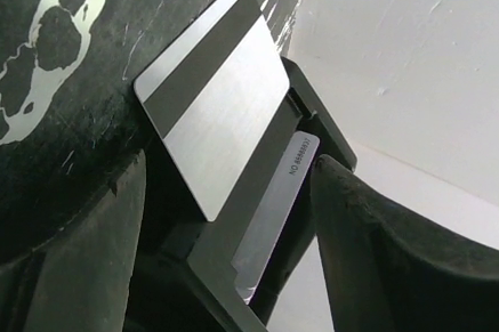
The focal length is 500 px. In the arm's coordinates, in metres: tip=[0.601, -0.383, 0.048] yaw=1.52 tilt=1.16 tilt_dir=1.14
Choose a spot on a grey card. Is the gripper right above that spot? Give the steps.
Grey card: pixel (209, 103)
Going straight down, the gripper lands at: (188, 147)
Error right in the image ≈ 0.018 m
Error up in the image ≈ -0.008 m (measured in the arm's xy plane; from this camera angle, the point appears above the landing spot)
Image right, in the arm's axes = (cos(yaw), sin(yaw)) = (cos(1.52), sin(1.52)) = (0.051, 0.999)
Image up, in the arm's axes = (-sin(yaw), cos(yaw)) = (-0.999, 0.051)
Move = error right × image right + error up × image up = 0.018 × (0.051, 0.999) + (-0.008) × (-0.999, 0.051) = (0.009, 0.018) m
New position = tip + move = (0.601, -0.383) + (0.009, 0.018) = (0.610, -0.365) m
Distance to move = √(0.009² + 0.018²) = 0.02012 m
Lined up (within 0.02 m)? 0.02012 ≥ 0.02, so no
